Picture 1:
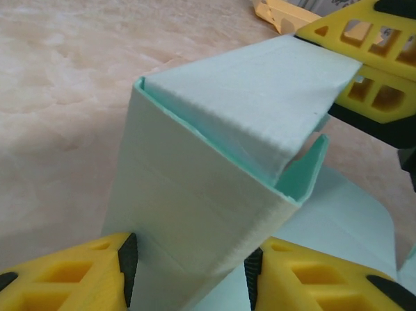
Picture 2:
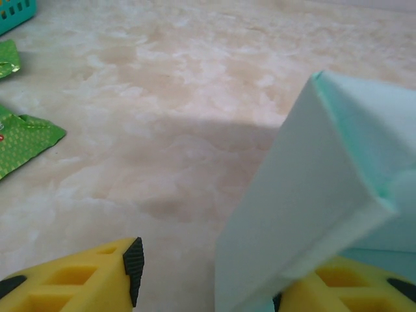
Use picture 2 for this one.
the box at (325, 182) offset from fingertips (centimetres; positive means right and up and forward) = 2.6, 4.3, -2.2
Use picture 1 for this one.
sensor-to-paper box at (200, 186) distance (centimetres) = 6.5
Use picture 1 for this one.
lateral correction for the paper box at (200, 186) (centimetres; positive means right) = 0.2
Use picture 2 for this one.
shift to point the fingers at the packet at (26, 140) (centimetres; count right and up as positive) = -12.8, 0.4
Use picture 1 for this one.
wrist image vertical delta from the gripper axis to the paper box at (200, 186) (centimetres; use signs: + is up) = 3.5
